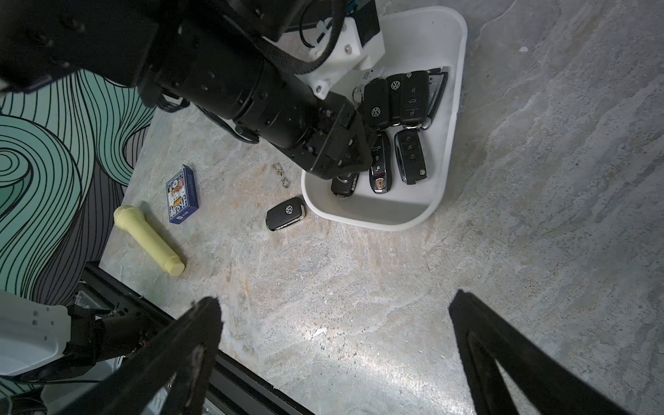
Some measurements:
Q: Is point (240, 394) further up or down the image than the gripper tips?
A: down
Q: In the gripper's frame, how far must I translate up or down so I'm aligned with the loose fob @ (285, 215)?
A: 8.5 cm down
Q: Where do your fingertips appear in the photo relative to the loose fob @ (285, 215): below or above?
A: below
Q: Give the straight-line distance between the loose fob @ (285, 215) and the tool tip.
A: 27.8 cm
